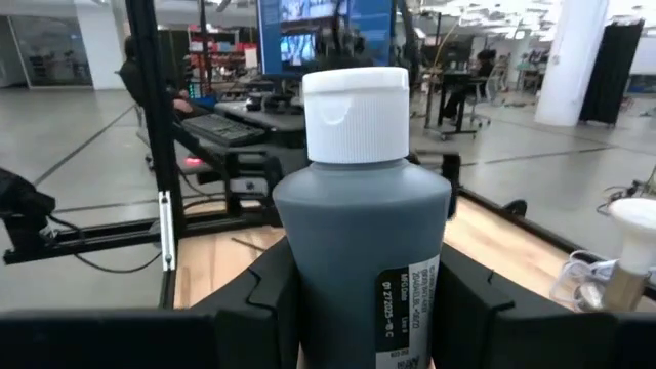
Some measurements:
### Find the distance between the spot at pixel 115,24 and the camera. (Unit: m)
5.36

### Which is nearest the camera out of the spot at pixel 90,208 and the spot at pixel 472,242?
spot at pixel 472,242

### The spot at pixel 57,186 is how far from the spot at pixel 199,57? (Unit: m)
2.49

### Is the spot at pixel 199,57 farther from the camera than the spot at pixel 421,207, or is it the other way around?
spot at pixel 199,57

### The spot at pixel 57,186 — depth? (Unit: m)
3.00

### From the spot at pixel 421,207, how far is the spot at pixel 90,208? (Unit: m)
3.15

